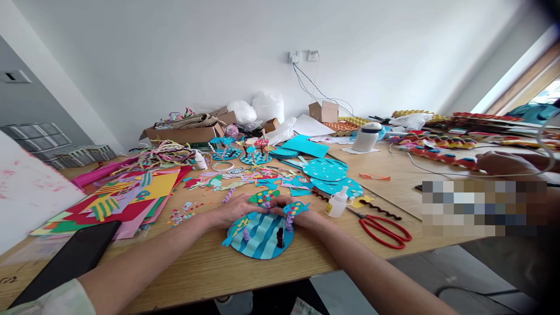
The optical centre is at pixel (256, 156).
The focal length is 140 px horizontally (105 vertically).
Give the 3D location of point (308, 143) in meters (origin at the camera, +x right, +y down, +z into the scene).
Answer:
(0.283, -0.094, 0.739)

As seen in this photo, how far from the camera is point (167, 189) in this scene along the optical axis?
43.1 cm

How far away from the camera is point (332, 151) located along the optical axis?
28.40 inches

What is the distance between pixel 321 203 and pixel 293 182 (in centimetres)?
11.7

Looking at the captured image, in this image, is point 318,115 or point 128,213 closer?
point 128,213

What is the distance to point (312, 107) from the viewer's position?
3.803ft

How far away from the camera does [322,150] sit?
2.240 ft

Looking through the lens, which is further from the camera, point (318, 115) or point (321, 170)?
point (318, 115)

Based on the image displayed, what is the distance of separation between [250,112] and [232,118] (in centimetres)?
18.3

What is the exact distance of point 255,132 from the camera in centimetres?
108.5

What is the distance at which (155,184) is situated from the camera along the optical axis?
18.11 inches

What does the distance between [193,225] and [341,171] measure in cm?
50.7

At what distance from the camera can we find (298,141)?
76.2cm

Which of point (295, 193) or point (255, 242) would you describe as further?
point (295, 193)

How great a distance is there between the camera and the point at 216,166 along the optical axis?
0.581 m

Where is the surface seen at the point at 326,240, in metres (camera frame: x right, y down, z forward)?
(0.123, 0.194, 0.238)

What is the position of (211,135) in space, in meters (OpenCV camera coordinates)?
(-0.221, -0.141, 0.686)

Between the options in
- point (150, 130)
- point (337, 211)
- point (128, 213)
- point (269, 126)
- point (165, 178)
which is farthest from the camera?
point (269, 126)

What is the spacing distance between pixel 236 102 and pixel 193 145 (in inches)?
23.98

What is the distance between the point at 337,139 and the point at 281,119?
0.456m

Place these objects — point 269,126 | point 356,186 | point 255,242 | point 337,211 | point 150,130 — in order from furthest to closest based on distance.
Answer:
point 269,126, point 150,130, point 356,186, point 337,211, point 255,242

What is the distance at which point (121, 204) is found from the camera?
384mm

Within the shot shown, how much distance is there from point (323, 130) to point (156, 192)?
106.7 cm
